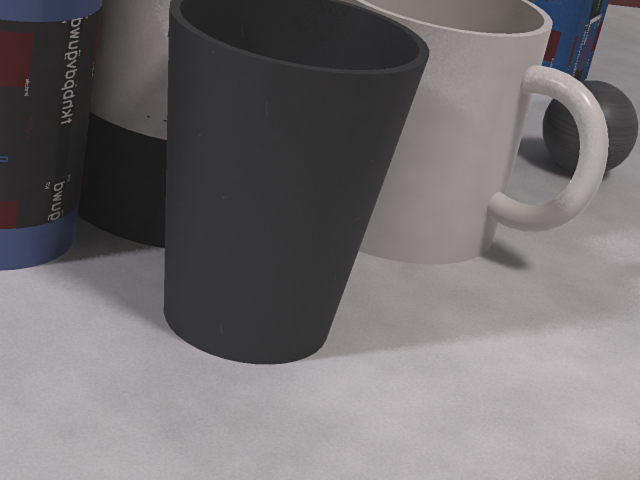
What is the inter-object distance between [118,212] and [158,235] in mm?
16

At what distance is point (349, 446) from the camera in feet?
1.165

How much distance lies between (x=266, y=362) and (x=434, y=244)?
10.6 centimetres

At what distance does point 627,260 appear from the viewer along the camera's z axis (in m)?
0.506

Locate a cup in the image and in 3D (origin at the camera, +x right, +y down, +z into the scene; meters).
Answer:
(275, 165), at (-0.012, -0.020, 0.347)

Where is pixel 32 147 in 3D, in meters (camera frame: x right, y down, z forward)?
(-0.088, -0.028, 0.391)

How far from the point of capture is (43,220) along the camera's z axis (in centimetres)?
40.7

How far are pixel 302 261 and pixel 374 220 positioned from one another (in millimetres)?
99

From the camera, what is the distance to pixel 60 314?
0.389m

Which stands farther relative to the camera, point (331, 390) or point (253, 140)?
point (331, 390)

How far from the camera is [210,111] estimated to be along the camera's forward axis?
347 millimetres

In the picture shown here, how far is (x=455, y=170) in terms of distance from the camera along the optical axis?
1.487 feet

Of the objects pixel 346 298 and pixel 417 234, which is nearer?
pixel 346 298

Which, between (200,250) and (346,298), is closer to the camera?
(200,250)

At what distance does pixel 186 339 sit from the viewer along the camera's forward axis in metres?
0.388

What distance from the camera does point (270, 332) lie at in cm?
37.9

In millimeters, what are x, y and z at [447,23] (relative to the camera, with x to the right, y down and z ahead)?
(51, -86, 508)

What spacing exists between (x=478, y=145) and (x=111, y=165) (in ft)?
0.423
